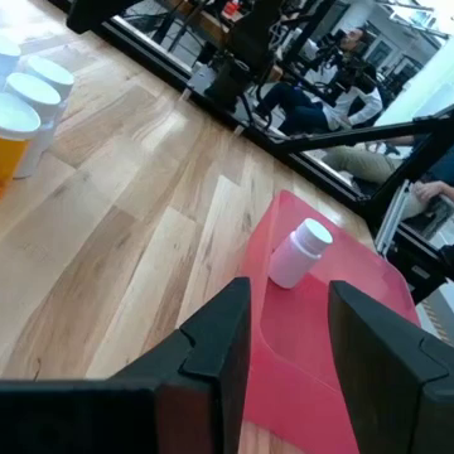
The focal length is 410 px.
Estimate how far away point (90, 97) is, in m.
0.499
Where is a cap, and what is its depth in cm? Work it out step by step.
Position in the image: (25, 86)
Endpoints: (12, 74), (56, 112)
Span in the image = √((56 − 12)² + (112 − 74)²) = 58 px
Real span ≈ 3.9 cm
Depth = focal length × real span / span in the image = 410 × 3.9 / 58 = 27.6 cm
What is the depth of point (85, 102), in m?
0.480
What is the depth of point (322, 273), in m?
0.500
